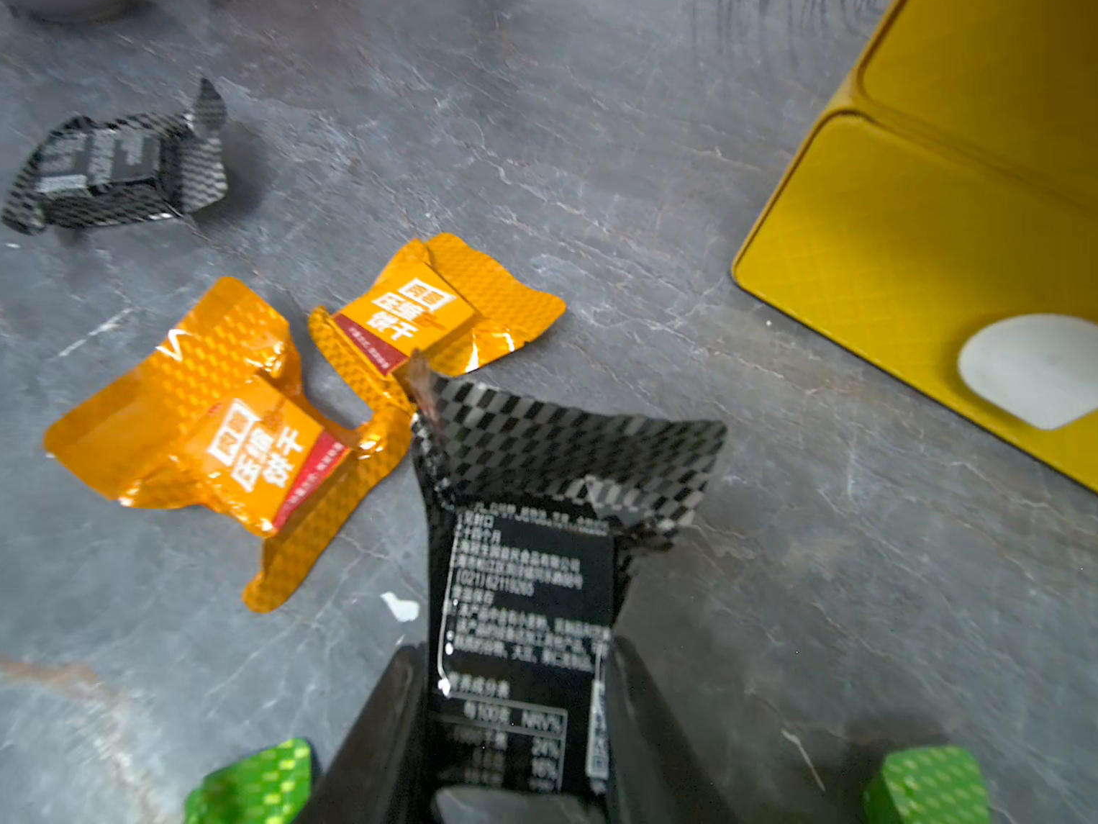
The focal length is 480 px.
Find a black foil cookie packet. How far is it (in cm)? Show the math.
Position in the image: (134, 168)
Opposite edges: (102, 123), (130, 222)
Apparent size = √((130 - 102)² + (222 - 123)²) = 103 px
Actual size ≈ 4.1 cm
Depth = focal length × actual size / apparent size = 480 × 4.1 / 103 = 19.1 cm
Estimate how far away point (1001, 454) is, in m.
0.181
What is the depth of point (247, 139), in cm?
23.3
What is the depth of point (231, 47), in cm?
26.9
